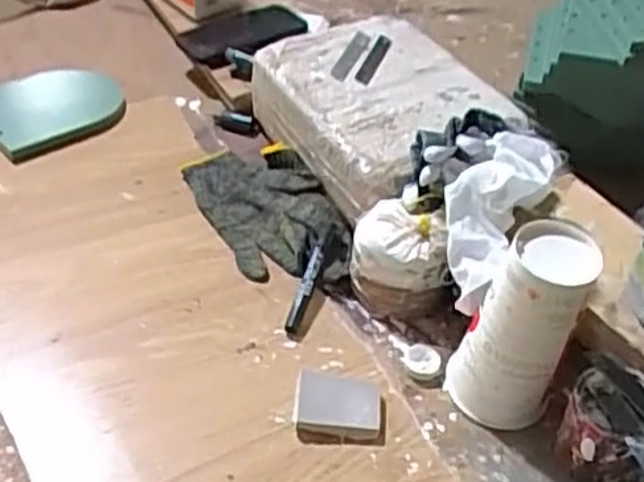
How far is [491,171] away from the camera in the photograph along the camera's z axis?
65.7cm

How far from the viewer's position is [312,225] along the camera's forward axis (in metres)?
0.81

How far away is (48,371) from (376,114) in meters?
0.40

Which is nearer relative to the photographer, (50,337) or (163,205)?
(50,337)

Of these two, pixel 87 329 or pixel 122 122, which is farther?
pixel 122 122

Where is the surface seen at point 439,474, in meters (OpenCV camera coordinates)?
(0.091, 0.182, 0.638)

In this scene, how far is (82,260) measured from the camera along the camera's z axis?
79.2cm

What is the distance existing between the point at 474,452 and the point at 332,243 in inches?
9.72

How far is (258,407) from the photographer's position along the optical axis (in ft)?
2.18

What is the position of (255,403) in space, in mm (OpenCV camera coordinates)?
(-55, 134, 668)

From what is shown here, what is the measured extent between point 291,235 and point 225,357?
15.8 cm

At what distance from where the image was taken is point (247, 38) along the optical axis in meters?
0.97

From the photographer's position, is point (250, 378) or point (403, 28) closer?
point (250, 378)

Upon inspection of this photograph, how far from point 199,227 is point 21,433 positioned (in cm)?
29.0

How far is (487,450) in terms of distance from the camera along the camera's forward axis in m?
0.66

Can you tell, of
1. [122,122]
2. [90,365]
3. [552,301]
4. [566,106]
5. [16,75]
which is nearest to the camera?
[552,301]

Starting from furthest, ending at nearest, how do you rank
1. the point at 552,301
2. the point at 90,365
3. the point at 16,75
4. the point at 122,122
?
the point at 16,75, the point at 122,122, the point at 90,365, the point at 552,301

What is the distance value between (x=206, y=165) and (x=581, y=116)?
399mm

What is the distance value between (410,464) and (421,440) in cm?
2.4

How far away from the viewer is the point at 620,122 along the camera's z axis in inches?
33.23

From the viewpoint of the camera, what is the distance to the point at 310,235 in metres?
0.80

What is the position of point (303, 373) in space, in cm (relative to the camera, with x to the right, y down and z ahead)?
(-1.6, 11.3, 69.2)

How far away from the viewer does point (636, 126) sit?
850 millimetres
